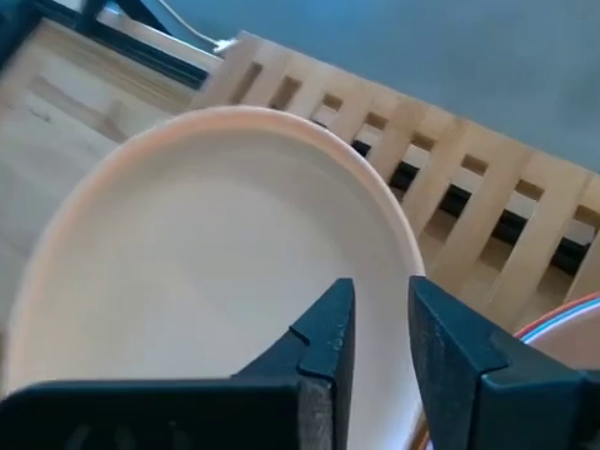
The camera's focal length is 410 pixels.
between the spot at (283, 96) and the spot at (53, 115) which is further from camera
the spot at (53, 115)
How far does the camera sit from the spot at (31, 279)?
19.5 cm
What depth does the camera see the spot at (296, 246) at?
19.0 cm
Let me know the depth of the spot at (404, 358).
15.4 cm
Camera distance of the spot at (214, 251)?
20.3 cm
